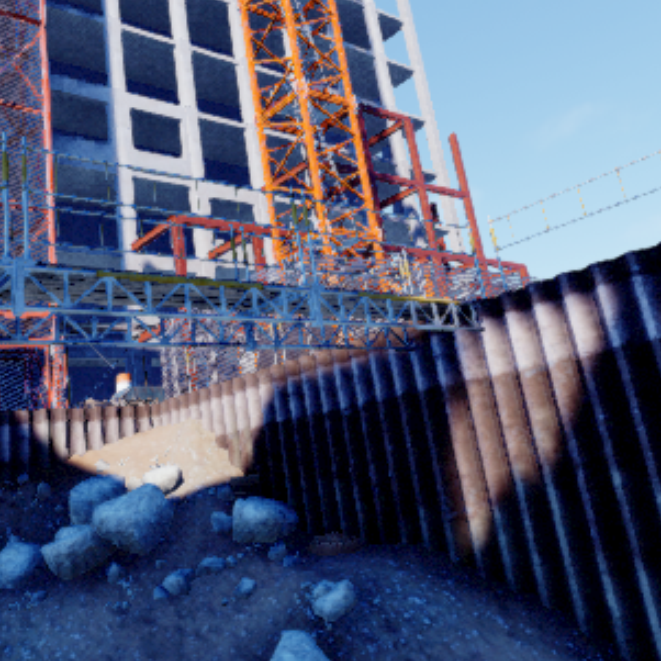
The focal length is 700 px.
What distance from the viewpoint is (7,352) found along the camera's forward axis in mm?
23292

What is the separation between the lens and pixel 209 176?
38.9 metres

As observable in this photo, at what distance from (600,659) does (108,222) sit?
29184mm

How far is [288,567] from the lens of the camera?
41.3 ft

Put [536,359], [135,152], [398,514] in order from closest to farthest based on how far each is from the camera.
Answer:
[536,359], [398,514], [135,152]

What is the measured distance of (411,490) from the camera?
43.3 ft

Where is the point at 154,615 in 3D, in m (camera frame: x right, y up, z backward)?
(-3.00, -4.68, -11.86)

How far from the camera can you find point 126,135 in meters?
30.7

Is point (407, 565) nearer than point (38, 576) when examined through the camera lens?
Yes

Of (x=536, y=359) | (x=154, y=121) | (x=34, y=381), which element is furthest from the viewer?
(x=154, y=121)

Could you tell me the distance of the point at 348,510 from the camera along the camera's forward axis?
14.2 metres

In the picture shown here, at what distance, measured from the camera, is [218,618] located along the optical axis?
37.9ft

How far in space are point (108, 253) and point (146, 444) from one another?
1323 cm

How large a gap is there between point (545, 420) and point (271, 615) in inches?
202

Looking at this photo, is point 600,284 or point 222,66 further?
point 222,66

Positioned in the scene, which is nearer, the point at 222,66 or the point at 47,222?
the point at 47,222

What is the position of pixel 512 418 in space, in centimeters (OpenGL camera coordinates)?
(273, -130, -1167)

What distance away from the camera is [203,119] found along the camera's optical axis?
114 ft

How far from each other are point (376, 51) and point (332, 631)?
42512 millimetres

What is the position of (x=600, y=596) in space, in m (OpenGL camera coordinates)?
(3.62, -3.61, -10.80)

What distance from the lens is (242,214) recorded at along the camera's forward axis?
37.7 m

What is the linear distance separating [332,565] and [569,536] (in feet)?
12.8

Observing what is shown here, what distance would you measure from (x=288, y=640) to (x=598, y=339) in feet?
19.6
